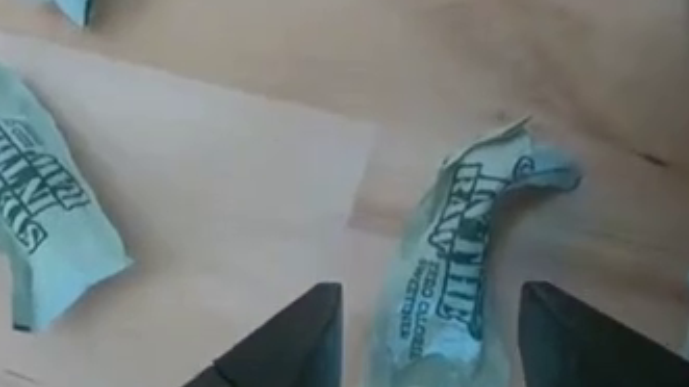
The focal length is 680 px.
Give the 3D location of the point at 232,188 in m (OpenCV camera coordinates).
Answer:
(-0.022, -0.001, 0.134)

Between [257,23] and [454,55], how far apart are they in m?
0.042

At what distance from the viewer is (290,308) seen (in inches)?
3.69

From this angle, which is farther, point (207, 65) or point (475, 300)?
point (207, 65)

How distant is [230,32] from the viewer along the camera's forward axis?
0.143 meters

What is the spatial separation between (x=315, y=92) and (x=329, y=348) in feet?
0.203

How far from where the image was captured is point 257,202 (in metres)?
0.133

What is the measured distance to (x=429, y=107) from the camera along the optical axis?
12.9 cm

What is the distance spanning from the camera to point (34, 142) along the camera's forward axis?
0.142 metres

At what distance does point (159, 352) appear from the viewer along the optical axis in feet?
0.427

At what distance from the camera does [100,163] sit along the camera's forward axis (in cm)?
14.3

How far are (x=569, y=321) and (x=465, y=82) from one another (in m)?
0.056

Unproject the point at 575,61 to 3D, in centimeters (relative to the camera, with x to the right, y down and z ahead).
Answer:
(4.3, -2.5, 12.5)

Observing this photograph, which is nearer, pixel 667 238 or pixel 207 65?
pixel 667 238

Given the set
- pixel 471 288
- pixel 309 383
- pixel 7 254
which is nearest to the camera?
pixel 309 383

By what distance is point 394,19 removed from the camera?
135 mm

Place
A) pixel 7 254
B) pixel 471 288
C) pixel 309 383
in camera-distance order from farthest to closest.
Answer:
pixel 7 254 > pixel 471 288 > pixel 309 383

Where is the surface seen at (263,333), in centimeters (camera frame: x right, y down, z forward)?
(-1.0, 1.8, 8.5)

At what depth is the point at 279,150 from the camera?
0.134m

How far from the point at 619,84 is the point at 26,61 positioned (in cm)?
12.6

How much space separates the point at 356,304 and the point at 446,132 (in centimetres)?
3.6

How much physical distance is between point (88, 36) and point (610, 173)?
113 millimetres
